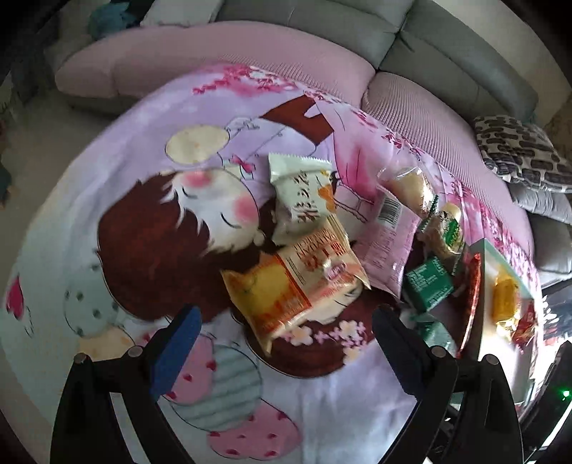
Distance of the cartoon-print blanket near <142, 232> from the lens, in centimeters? 15.1 centimeters
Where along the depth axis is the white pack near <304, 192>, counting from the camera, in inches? 7.3 inches
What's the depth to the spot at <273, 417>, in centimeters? 12.6 centimeters
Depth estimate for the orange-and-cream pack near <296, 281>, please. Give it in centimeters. 14.2 centimeters
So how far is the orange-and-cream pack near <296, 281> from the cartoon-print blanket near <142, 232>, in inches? 5.0 inches
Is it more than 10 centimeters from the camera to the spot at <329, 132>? yes
